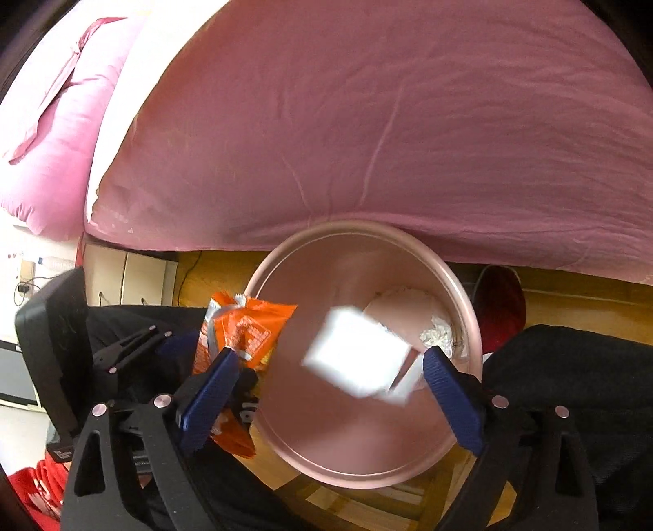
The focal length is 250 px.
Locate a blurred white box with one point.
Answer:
(355, 355)

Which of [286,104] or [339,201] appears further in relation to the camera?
[339,201]

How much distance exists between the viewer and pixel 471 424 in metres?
0.07

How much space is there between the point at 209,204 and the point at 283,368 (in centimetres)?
21.9

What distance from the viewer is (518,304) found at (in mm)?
309

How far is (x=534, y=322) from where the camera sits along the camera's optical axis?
1.060 feet

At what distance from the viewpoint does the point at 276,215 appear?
0.22 m

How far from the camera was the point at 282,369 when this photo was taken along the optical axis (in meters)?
0.31

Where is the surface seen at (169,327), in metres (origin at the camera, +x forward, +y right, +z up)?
(0.238, -0.178, -0.051)

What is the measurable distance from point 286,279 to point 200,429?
22.5cm

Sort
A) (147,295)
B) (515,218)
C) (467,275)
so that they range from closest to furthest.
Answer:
(515,218), (467,275), (147,295)

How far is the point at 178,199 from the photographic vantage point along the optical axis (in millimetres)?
209

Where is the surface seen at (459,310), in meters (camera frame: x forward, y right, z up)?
(0.163, 0.094, -0.021)

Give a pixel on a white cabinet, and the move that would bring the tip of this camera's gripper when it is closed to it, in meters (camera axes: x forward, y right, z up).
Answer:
(131, 277), offset (0.624, -0.762, 0.052)

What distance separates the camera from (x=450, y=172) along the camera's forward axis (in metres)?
0.11

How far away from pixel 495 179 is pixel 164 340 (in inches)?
9.85

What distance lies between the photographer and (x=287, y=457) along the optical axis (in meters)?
0.22

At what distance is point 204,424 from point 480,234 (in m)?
0.20
